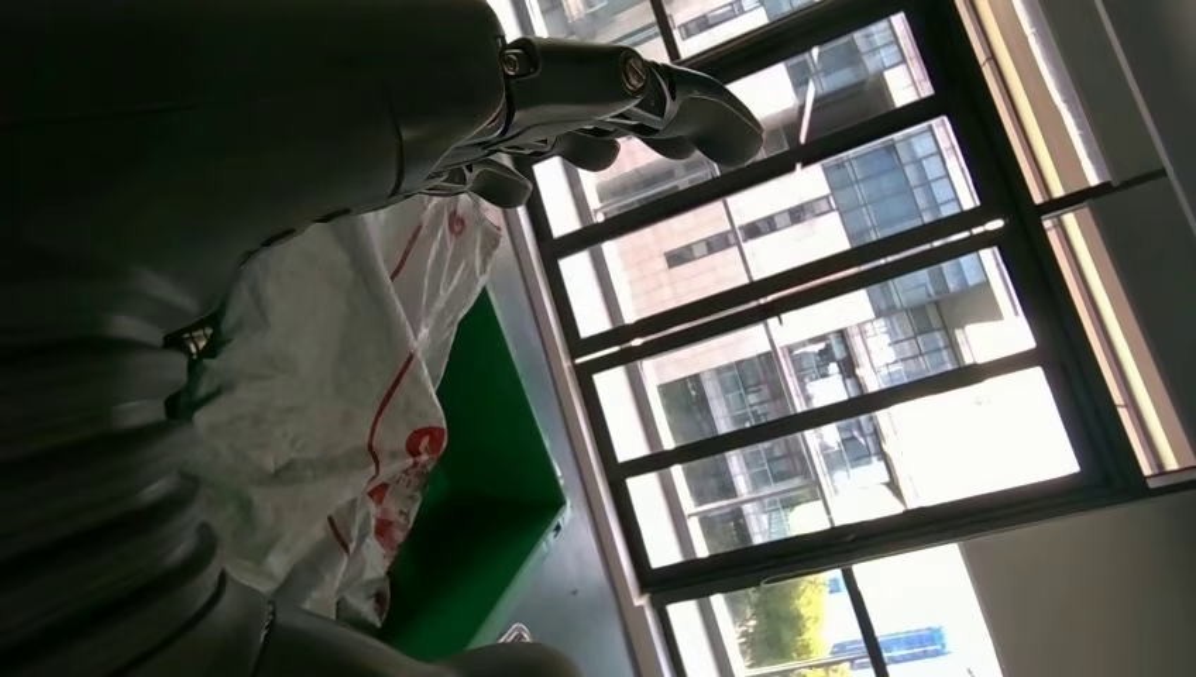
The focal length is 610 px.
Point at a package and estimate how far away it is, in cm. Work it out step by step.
Position in the image: (309, 398)
Edge pixels: (214, 341), (443, 422)
Span in the image = sqrt((443 - 214)**2 + (422 - 341)**2) = 243 px
True span ~ 14.4 cm
Distance = focal length * true span / span in the image = 610 * 14.4 / 243 = 36.1 cm
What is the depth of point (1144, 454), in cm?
230.2
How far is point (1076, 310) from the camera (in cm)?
237.0
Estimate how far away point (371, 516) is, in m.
0.387
